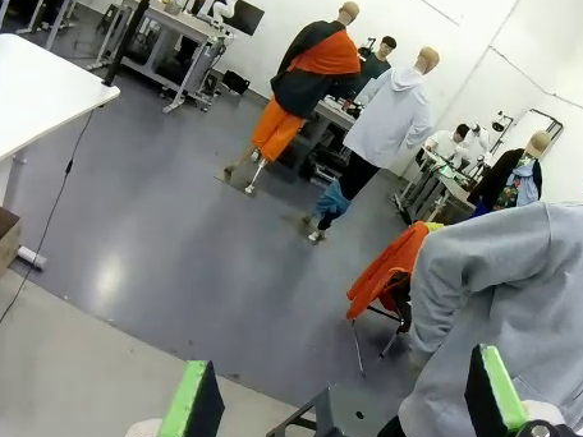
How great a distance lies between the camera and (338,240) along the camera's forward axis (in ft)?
13.991

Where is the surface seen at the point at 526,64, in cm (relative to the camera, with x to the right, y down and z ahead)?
(353.0, -239.1, 614.6)

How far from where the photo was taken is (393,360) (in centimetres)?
297.4

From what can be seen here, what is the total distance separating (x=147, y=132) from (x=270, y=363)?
2.750m

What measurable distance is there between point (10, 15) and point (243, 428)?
585.5 centimetres

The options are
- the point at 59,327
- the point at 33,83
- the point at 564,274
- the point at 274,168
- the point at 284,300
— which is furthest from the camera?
the point at 274,168

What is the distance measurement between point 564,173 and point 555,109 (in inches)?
54.00

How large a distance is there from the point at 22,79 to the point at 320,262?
275.0 cm

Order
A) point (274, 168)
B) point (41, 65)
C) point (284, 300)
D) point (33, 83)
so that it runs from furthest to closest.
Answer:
point (274, 168)
point (284, 300)
point (41, 65)
point (33, 83)

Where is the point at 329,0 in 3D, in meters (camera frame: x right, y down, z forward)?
(0.514, -3.161, 6.175)

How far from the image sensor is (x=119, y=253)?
8.362ft

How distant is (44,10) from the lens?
5112 mm

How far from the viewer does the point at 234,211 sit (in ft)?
12.370

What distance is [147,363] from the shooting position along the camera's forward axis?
76.49 inches

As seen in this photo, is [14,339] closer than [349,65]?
Yes

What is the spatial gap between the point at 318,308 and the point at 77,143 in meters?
2.180

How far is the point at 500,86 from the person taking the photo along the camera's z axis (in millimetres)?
6381

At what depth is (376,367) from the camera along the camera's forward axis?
2.819 metres

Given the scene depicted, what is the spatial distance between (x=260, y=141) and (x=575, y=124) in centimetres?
390.2

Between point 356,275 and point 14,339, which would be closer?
point 14,339

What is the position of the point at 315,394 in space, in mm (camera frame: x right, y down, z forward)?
(120, 934, 2329)

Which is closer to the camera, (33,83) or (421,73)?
(33,83)

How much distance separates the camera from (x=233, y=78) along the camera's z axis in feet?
22.202
